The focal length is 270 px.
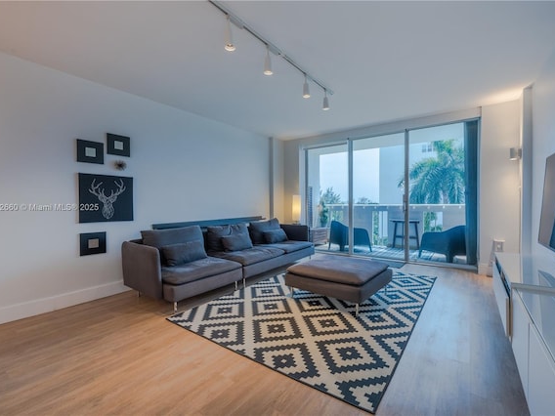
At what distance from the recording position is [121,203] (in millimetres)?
3586

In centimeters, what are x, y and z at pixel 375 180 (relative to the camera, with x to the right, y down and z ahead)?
(196, -55, 533)

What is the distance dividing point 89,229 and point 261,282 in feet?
7.39

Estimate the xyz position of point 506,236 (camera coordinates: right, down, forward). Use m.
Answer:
(3.43, 0.43, 3.94)

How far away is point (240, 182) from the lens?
5.41 metres

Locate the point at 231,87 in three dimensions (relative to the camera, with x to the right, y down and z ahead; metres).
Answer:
(-0.58, -1.51, 3.42)

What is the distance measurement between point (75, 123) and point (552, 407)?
172 inches

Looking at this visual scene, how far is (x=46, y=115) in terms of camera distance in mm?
3023

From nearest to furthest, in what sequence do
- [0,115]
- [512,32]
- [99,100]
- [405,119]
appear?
[512,32] → [0,115] → [99,100] → [405,119]

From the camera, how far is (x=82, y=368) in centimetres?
198

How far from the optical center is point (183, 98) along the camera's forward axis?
380cm

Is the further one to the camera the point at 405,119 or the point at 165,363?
the point at 405,119

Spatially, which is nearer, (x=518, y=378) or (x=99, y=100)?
(x=518, y=378)

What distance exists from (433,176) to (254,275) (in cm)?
352

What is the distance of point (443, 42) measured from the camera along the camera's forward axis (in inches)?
94.7

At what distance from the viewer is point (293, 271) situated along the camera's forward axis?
3.15 metres

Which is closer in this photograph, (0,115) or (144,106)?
(0,115)

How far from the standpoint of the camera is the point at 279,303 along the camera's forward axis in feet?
10.2

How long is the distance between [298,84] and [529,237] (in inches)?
139

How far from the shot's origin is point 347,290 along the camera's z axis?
2690mm

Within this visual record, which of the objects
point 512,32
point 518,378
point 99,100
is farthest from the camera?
point 99,100

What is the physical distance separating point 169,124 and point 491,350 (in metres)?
4.58

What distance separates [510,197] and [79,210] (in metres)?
5.79
